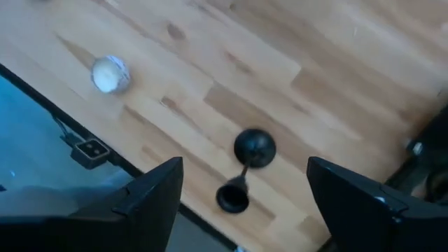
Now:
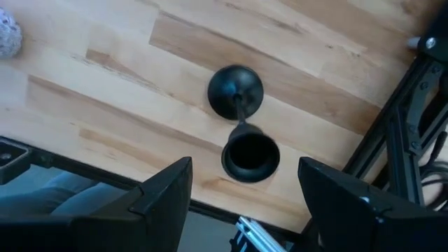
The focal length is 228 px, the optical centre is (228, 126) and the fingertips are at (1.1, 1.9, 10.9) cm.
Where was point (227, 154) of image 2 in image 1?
[220, 191]
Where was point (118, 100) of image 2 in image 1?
[173, 133]
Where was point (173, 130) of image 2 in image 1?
[203, 162]
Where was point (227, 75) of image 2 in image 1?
[250, 135]
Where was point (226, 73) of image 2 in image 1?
[250, 134]
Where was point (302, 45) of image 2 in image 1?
[310, 124]
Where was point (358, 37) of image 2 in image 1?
[357, 128]
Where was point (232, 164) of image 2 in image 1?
[221, 198]
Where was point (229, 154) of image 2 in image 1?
[222, 192]
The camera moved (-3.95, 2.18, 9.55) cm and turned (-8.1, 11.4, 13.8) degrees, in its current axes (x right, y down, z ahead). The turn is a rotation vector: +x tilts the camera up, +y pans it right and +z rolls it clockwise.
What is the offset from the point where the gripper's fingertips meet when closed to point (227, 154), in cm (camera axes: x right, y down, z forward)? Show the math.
Same point in image 1: (220, 191)
Lens distortion: small
Without the rotation = (220, 191) rotated by (8.1, -11.4, -13.8) degrees = (187, 164)
Shift in x = 187 - 227 = -40 px
Pixels from centre = 187 - 228 = -41 px
Depth = (focal length * move right - pixels from centre * move ahead) / shift = (228 * (-3.95) - (-41) * 9.55) / (-40) = (-900.6 - (-391.55)) / (-40) = -509.05 / (-40) = 12.7 cm
Right of the camera = (x - centre x) * depth / focal length = (227 - 228) * 12.7 / 228 = -0.1 cm
Down from the camera = (y - centre y) * depth / focal length = (154 - 126) * 12.7 / 228 = 1.6 cm
From the fingertips = (right, down, depth) - fingertips = (-0.1, 1.6, 12.7) - (1.1, 1.9, 10.9) = (-1.2, -0.3, 1.8) cm
Would closing now pinch that exact spot? no
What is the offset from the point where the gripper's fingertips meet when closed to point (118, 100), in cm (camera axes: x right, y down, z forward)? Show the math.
Same point in image 1: (173, 133)
Lens distortion: small
Without the rotation = (173, 133) rotated by (8.1, -11.4, -13.8) degrees = (122, 120)
Shift in y = 120 - 100 = 20 px
Pixels from centre = 120 - 126 = -6 px
Depth = (focal length * move down - pixels from centre * move ahead) / shift = (228 * 2.18 - (-6) * 9.55) / 20 = (497.04 - (-57.3)) / 20 = 554.34 / 20 = 27.7 cm
Right of the camera = (x - centre x) * depth / focal length = (118 - 228) * 27.7 / 228 = -13.4 cm
Down from the camera = (y - centre y) * depth / focal length = (100 - 126) * 27.7 / 228 = -3.2 cm
From the fingertips = (right, down, depth) - fingertips = (-13.4, -3.2, 27.7) - (1.1, 1.9, 10.9) = (-14.5, -5.1, 16.8) cm
Would closing now pinch that exact spot? no
